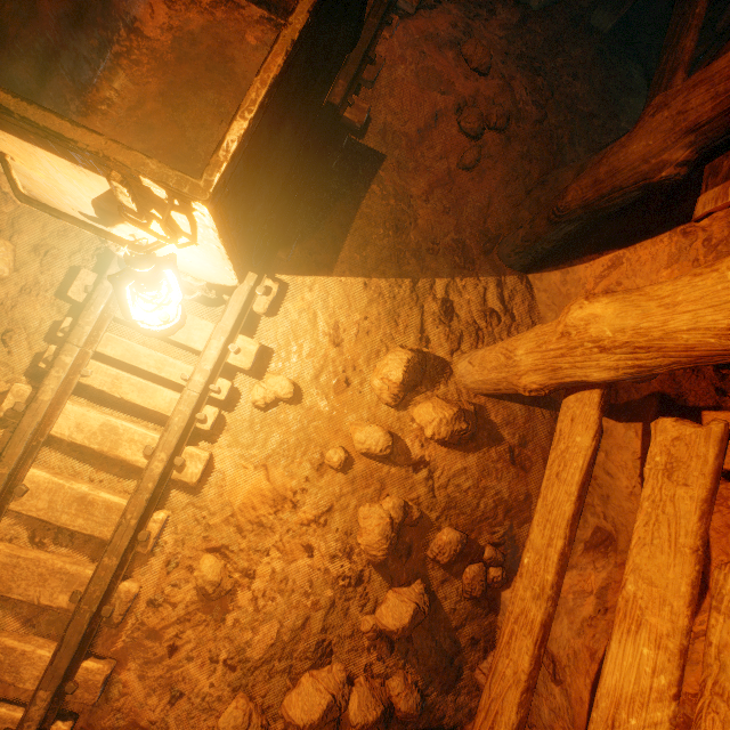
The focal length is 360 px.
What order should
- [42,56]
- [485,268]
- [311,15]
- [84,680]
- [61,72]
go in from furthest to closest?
[485,268], [84,680], [61,72], [42,56], [311,15]

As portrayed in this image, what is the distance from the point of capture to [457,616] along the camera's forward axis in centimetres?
261

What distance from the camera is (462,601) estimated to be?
104 inches

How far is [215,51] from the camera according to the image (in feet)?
6.06

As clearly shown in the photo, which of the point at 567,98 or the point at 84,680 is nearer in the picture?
the point at 84,680

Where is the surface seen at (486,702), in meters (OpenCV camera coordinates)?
(0.56, 1.55, 1.68)

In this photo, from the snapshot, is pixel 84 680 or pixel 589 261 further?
pixel 589 261

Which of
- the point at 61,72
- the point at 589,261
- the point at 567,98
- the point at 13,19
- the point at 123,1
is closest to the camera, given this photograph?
the point at 13,19

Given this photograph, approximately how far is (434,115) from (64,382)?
3274mm

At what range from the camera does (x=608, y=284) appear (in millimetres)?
2502

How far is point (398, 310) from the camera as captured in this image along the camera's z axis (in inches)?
110

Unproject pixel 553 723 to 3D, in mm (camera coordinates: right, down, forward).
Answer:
(1074, 2040, 2076)

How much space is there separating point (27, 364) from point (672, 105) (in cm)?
379

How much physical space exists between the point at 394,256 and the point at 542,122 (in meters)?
1.91

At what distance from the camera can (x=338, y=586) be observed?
239cm

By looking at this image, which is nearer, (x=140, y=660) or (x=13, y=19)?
(x=13, y=19)

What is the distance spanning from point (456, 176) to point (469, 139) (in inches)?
12.4

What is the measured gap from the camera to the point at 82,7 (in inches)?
58.5

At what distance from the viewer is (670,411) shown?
203 centimetres

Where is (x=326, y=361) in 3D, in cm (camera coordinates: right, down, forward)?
(-28, -3, 263)

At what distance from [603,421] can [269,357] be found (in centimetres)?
232

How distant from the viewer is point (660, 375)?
2123mm

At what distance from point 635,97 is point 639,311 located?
3.52m
